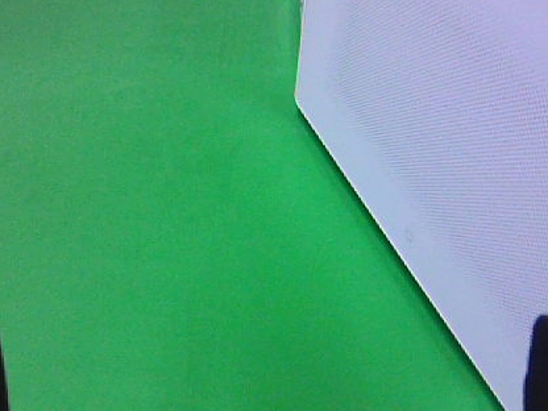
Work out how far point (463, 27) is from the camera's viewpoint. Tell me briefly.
Looks like 0.312 m.
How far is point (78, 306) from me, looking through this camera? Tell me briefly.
Approximately 0.414 m.
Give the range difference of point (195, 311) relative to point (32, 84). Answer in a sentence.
Depth difference is -0.140 m.
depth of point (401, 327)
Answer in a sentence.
The camera is 0.408 m from point (401, 327).
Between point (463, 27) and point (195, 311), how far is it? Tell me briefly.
Close to 0.231 m.
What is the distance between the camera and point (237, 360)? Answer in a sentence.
It's roughly 0.392 m from the lens.
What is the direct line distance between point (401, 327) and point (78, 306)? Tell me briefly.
Roughly 0.204 m in a straight line.
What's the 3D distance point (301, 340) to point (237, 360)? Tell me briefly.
0.041 m
